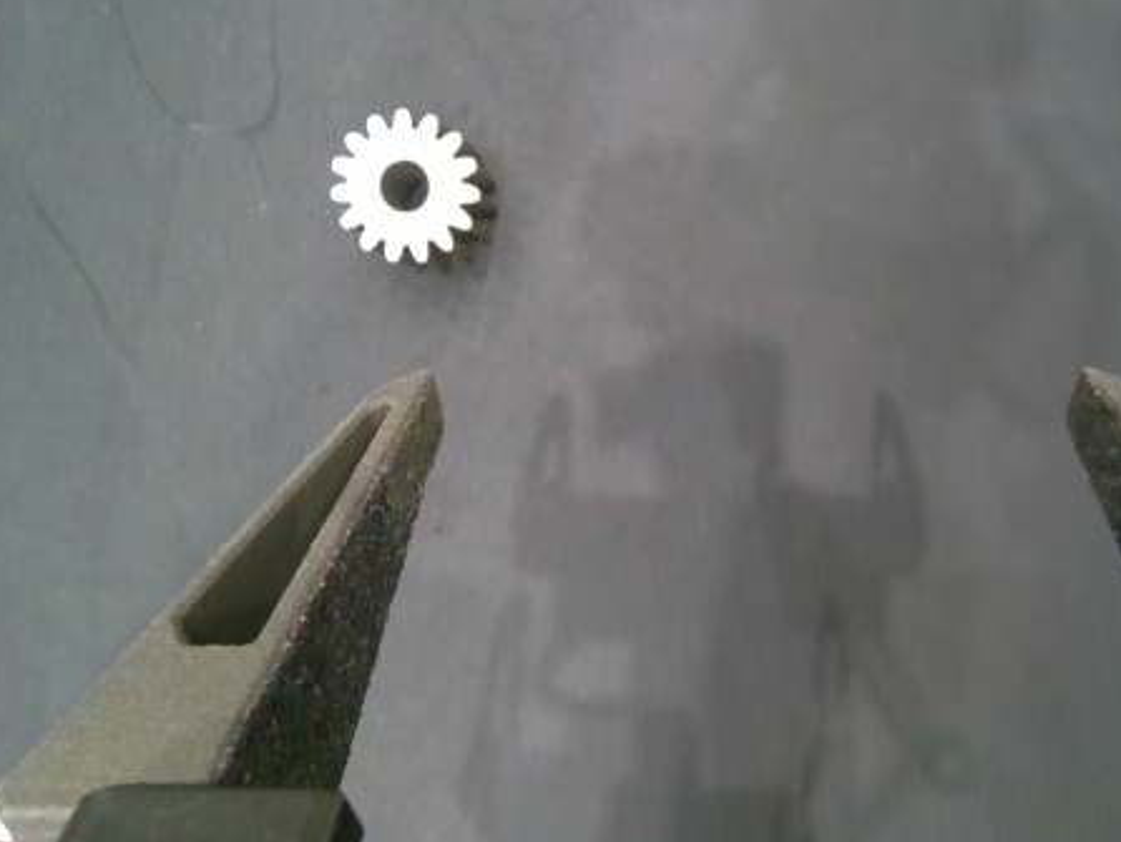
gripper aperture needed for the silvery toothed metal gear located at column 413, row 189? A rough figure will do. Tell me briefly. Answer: 4 centimetres or so.
